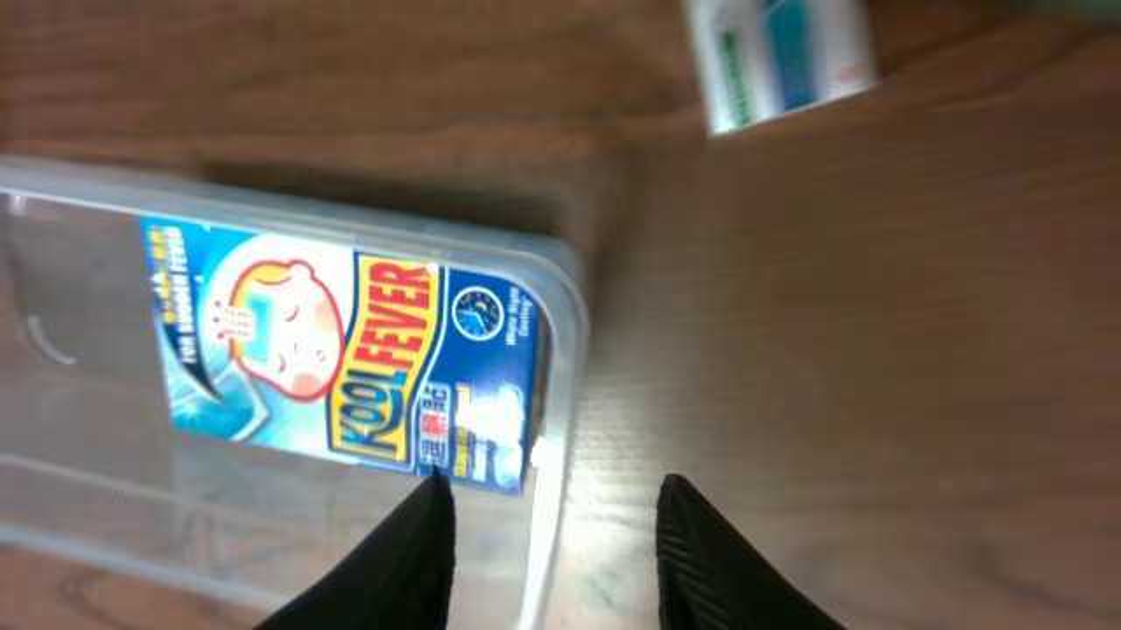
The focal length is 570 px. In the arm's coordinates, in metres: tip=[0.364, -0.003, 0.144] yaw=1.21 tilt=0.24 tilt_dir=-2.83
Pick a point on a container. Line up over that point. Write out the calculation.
Container: at (228, 518)
Going straight down, the gripper lands at: (613, 307)
Error right in the picture ≈ -0.213 m
Error up in the picture ≈ -0.134 m
Picture right, in the arm's axes = (cos(yaw), sin(yaw)) = (cos(1.21), sin(1.21)) = (0.353, 0.936)
Picture up, in the arm's axes = (-sin(yaw), cos(yaw)) = (-0.936, 0.353)
Move = error right × picture right + error up × picture up = -0.213 × (0.353, 0.936) + (-0.134) × (-0.936, 0.353) = (0.050, -0.247) m
Target = tip + move = (0.364, -0.003) + (0.050, -0.247) = (0.414, -0.250) m
Distance to move = √(0.050² + (-0.247)²) = 0.252 m
Already lined up (within 0.02 m)? 0.252 ≥ 0.02, so no
